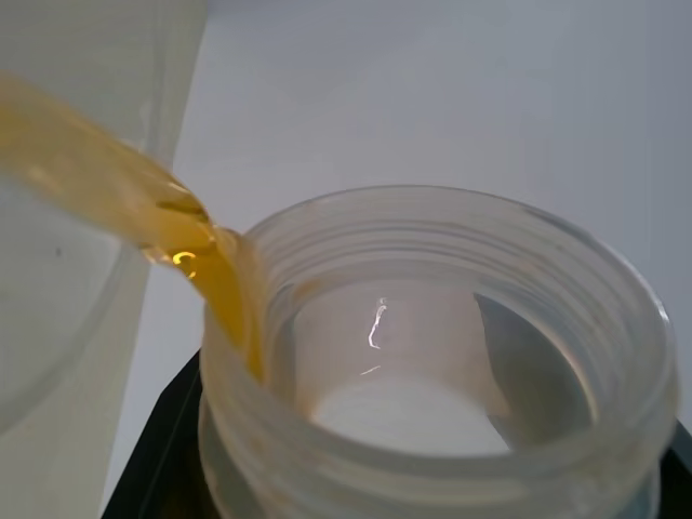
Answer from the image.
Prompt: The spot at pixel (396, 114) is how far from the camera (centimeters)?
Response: About 43.8 cm from the camera.

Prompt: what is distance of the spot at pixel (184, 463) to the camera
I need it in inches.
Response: 2.5 in, roughly.

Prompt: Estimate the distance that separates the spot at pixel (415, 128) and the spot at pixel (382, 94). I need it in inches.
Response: roughly 2.6 in

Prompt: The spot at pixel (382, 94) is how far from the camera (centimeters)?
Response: It's roughly 45.5 cm from the lens.

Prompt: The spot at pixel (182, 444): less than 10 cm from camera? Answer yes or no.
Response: yes

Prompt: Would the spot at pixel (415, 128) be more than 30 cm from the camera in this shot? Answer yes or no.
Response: yes

